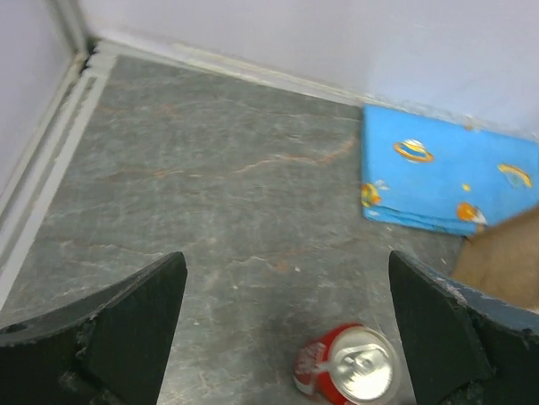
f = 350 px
Q: how far do the fingers have to go forward to get to the bag at pixel (526, 259)
(in cm)
A: 9.5 centimetres
Q: Where's the bag at pixel (526, 259) relative to the claw, left or right?
A: right
